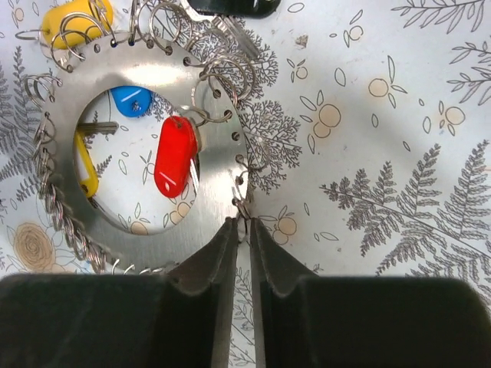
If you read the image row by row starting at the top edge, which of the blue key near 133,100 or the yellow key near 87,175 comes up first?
the blue key
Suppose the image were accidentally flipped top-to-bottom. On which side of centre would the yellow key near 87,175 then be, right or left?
left
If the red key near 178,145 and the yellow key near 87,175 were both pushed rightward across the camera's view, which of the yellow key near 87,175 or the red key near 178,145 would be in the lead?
the red key
